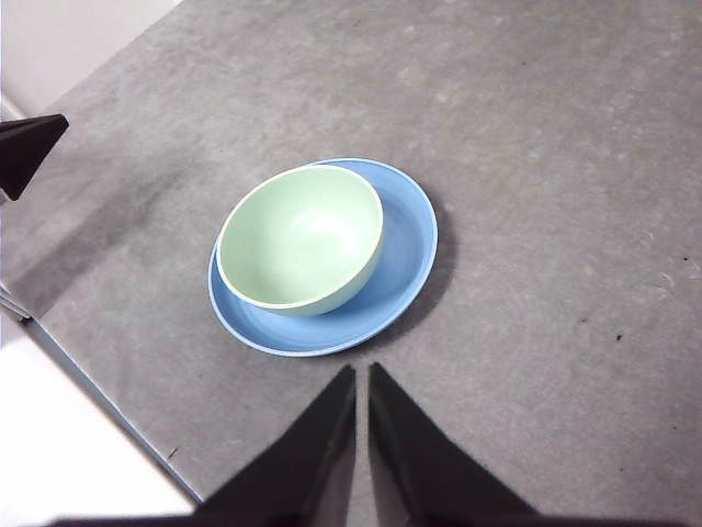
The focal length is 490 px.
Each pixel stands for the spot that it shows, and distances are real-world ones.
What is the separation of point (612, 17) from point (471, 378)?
1.413 ft

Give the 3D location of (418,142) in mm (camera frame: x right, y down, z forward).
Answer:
(59, -120, 495)

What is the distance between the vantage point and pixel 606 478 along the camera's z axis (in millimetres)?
298

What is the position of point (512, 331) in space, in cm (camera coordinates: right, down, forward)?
(11.1, 5.0, 36.0)

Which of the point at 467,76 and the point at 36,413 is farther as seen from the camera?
the point at 467,76

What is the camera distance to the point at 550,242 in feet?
1.291

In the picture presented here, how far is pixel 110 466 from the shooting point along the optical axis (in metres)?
0.381

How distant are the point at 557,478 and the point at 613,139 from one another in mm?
291

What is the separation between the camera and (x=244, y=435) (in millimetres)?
369

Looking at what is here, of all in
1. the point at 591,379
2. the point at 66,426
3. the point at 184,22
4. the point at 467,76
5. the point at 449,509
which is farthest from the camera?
the point at 184,22

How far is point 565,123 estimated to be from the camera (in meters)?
0.460

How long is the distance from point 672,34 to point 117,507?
0.648 metres

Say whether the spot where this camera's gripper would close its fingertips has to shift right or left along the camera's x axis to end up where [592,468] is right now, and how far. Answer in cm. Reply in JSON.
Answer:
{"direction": "right", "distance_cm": 14.0}

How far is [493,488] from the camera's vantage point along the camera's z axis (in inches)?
2.83

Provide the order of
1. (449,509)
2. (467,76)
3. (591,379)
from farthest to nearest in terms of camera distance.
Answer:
(467,76) > (591,379) > (449,509)

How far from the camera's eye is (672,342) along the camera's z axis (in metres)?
0.331

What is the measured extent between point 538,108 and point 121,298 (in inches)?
17.31

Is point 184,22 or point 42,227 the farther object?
point 184,22

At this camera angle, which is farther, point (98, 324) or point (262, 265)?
point (98, 324)

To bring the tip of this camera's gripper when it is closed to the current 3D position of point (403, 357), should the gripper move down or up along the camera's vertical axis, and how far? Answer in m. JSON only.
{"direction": "down", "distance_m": 0.042}

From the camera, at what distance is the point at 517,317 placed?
14.35 inches

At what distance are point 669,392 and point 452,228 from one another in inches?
7.67

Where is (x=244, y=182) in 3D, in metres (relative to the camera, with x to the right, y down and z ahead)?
(-0.123, -0.084, 0.524)

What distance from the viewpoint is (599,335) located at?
344 mm

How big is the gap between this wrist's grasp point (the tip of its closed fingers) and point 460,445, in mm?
232

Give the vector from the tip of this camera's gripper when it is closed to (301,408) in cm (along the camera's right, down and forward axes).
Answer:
(-4.5, 8.0, 24.6)

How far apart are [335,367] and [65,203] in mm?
407
